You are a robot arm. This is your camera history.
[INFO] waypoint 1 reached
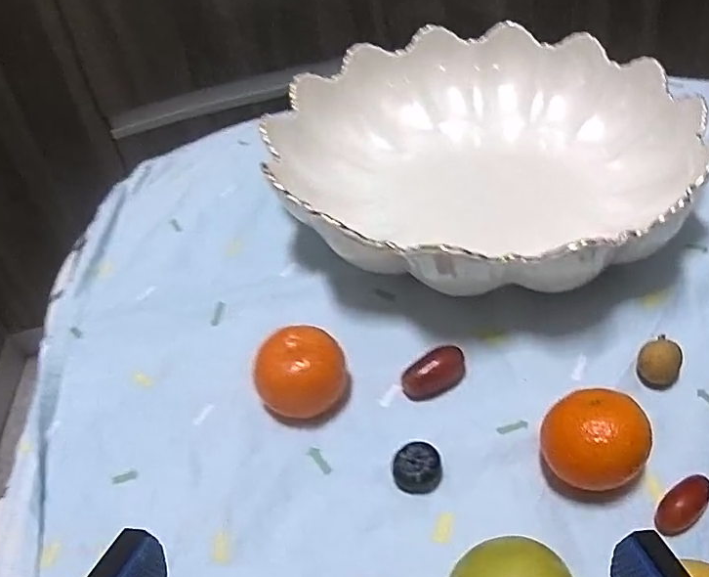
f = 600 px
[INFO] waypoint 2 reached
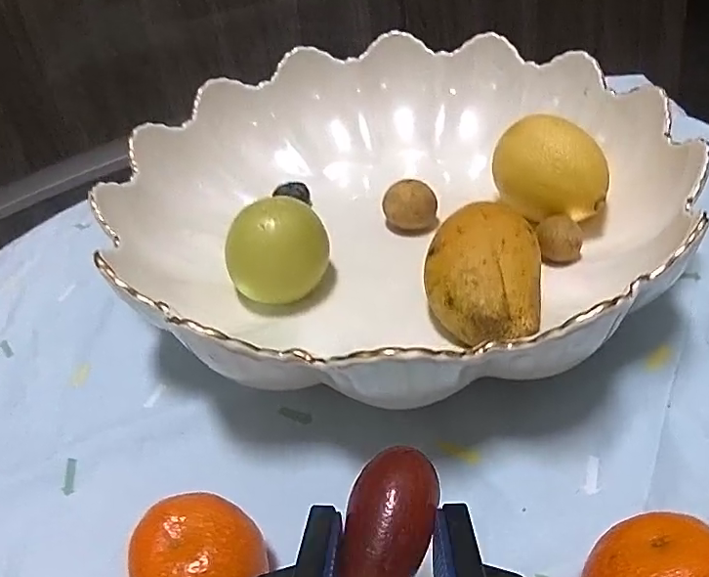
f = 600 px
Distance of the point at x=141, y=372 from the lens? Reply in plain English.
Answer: Close to 262 mm.
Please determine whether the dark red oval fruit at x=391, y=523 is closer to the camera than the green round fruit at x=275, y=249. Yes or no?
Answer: yes
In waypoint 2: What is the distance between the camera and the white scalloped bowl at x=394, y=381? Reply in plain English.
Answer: Estimated at 173 mm.
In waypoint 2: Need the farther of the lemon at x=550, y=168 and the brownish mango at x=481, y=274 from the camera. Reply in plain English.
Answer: The lemon is more distant.
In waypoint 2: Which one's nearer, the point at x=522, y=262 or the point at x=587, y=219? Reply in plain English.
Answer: The point at x=522, y=262 is closest.
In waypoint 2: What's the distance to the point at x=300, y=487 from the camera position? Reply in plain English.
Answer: Roughly 206 mm.
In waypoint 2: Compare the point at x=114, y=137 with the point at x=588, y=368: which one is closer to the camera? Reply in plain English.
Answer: The nearer one is the point at x=588, y=368.
